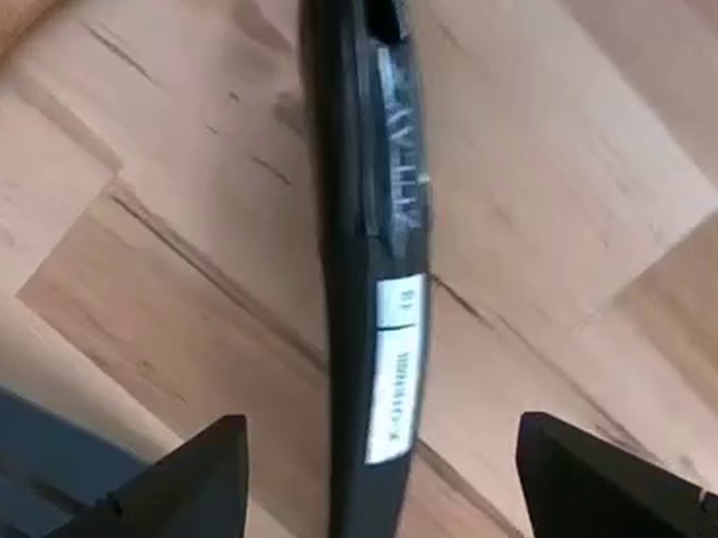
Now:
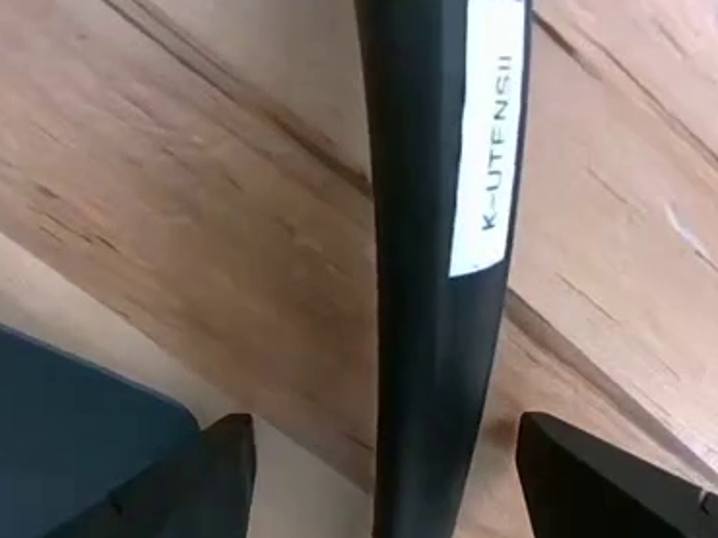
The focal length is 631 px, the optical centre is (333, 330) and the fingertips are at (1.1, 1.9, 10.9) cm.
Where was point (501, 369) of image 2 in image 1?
[420, 498]
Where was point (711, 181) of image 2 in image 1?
[568, 395]
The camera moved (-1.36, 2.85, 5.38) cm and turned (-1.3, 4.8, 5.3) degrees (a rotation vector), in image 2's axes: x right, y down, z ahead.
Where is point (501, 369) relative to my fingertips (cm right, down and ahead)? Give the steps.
Match in image 1: (420, 498)
Lens distortion: small
With the camera's turn undone = (420, 498) rotated by (1.3, -4.8, -5.3) degrees = (381, 475)
Parallax in x = 381 - 501 = -120 px
Pixels from centre = 381 - 333 = 48 px
Depth = (focal length * move right - pixels from centre * move ahead) / parallax = (631 * (-1.36) - 48 * 5.38) / (-120) = (-858.16 - 258.24) / (-120) = -1116.4 / (-120) = 9.3 cm
Right of the camera = (x - centre x) * depth / focal length = (501 - 333) * 9.3 / 631 = 2.5 cm
Down from the camera = (y - centre y) * depth / focal length = (369 - 330) * 9.3 / 631 = 0.6 cm
Offset = (right, down, depth) - fingertips = (2.5, 0.6, 9.3) - (1.1, 1.9, 10.9) = (1.4, -1.3, -1.6) cm
Between the fingers? maybe
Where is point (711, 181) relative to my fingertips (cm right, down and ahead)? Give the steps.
Match in image 1: (568, 395)
Lens distortion: small
With the camera's turn undone = (568, 395) rotated by (1.3, -4.8, -5.3) degrees = (513, 360)
Parallax in x = 513 - 711 = -198 px
Pixels from centre = 513 - 333 = 180 px
Depth = (focal length * move right - pixels from centre * move ahead) / parallax = (631 * (-1.36) - 180 * 5.38) / (-198) = (-858.16 - 968.4) / (-198) = -1826.56 / (-198) = 9.2 cm
Right of the camera = (x - centre x) * depth / focal length = (711 - 333) * 9.2 / 631 = 5.5 cm
Down from the camera = (y - centre y) * depth / focal length = (181 - 330) * 9.2 / 631 = -2.2 cm
Offset = (right, down, depth) - fingertips = (5.5, -2.2, 9.2) - (1.1, 1.9, 10.9) = (4.4, -4.1, -1.7) cm
Between the fingers? no
